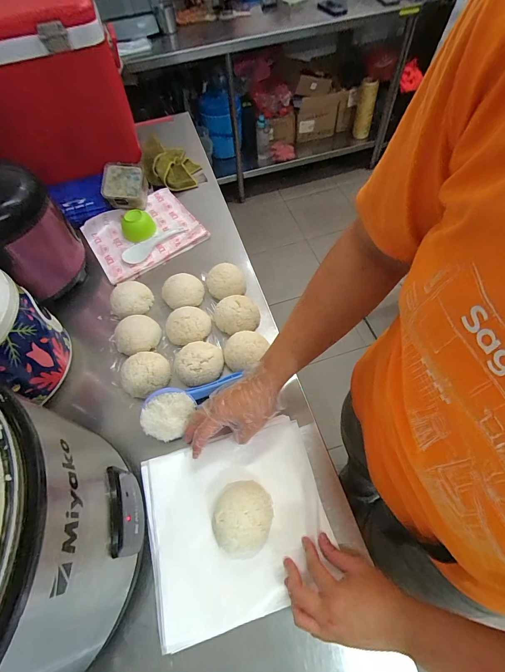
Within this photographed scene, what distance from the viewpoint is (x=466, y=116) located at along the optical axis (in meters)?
0.21

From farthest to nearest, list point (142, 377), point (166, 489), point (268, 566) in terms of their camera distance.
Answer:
point (142, 377), point (166, 489), point (268, 566)

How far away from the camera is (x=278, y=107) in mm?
1906

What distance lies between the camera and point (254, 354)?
61.6cm

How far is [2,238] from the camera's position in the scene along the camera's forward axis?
0.61 meters

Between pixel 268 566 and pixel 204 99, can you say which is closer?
pixel 268 566

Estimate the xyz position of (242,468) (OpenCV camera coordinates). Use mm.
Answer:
(-18, 228, 553)

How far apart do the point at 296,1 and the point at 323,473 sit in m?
2.21

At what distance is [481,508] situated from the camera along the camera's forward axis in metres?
0.24

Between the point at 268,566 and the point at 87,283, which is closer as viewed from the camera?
the point at 268,566

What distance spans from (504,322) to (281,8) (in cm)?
219.8

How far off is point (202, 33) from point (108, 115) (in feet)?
3.05

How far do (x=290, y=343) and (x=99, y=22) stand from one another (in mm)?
880

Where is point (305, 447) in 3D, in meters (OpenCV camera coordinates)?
(0.094, 0.198, 0.568)

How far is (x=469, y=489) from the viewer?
0.25m

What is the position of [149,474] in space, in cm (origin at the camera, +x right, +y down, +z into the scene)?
(-17.6, 23.7, 55.0)

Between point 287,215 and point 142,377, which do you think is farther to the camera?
point 287,215

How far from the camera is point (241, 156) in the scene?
191.8cm

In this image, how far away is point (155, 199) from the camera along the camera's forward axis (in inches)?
36.40

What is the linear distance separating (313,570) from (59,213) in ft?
2.85

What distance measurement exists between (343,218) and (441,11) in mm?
1067

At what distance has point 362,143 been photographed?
202.3 cm

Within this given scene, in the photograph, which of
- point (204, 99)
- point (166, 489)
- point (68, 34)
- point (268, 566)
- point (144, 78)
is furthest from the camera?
point (204, 99)
